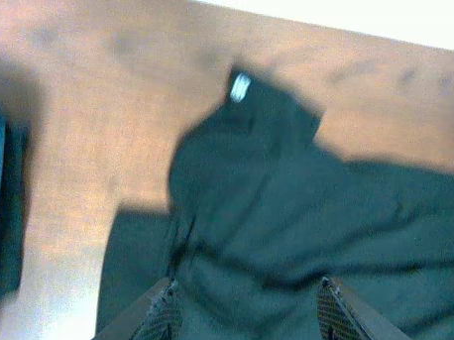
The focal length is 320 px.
[request] The dark fabric at pixel 290,216, left or right of the fingertips, and how much?
[reply] 5.4 cm to the right
[request] Find the distance between the dark fabric at pixel 290,216 and the camera.
[reply] 44.1 cm
